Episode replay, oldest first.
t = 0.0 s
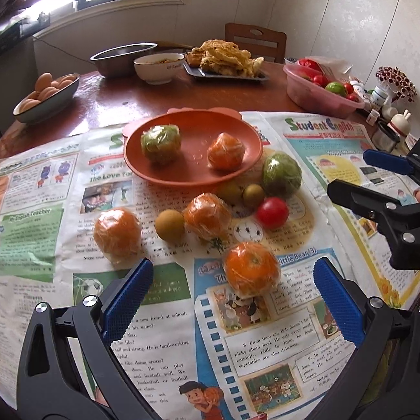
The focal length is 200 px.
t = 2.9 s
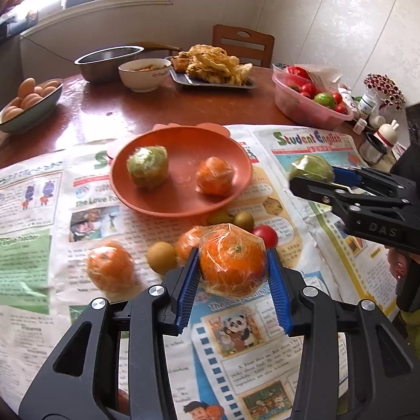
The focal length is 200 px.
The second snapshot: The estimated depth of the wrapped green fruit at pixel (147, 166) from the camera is 7 inches.
